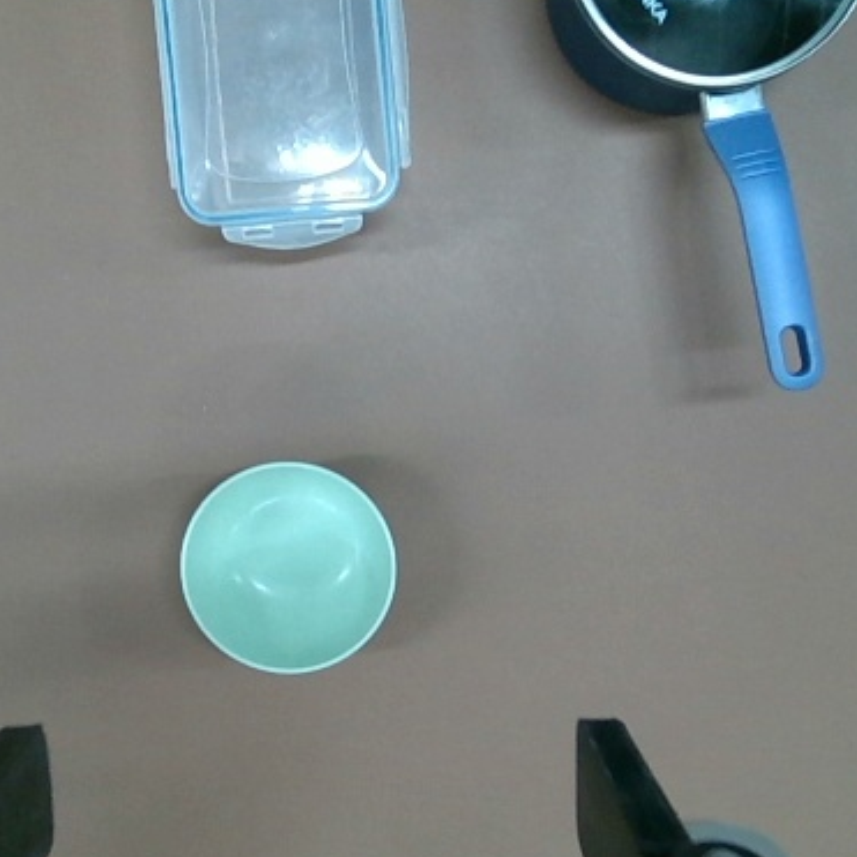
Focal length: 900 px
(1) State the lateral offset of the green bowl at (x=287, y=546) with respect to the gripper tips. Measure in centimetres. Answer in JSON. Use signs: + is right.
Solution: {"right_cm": -4.2}
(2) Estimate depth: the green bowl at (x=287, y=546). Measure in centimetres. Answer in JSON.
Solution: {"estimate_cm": 59.9}
